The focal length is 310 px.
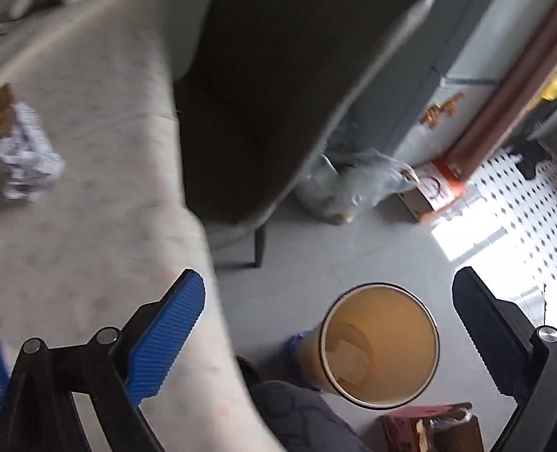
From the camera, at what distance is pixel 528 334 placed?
61mm

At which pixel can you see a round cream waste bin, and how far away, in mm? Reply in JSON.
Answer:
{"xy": [379, 346], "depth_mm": 692}

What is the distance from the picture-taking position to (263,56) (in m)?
0.542

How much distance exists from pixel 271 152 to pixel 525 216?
64.63 inches

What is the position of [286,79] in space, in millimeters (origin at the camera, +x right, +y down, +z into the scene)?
(9, -250, 492)

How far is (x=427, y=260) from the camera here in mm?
1091

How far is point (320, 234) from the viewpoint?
1066mm

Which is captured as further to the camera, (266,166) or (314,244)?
(314,244)

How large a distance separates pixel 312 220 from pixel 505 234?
1011mm

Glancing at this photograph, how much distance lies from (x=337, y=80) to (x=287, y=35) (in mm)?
235

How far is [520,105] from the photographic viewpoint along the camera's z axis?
83.4 cm

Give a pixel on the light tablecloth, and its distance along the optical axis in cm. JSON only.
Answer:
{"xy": [114, 122], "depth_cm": 22.8}

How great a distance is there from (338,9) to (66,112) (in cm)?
38.8

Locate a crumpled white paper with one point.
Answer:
[27,153]

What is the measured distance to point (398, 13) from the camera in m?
0.282

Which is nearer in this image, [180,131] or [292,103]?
[292,103]

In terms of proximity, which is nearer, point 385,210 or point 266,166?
point 266,166

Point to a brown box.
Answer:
(433, 447)

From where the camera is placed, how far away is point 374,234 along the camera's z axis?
1109 millimetres

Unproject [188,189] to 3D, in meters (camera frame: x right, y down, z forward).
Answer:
(-0.166, -0.063, 0.548)

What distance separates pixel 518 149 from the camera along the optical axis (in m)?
1.679
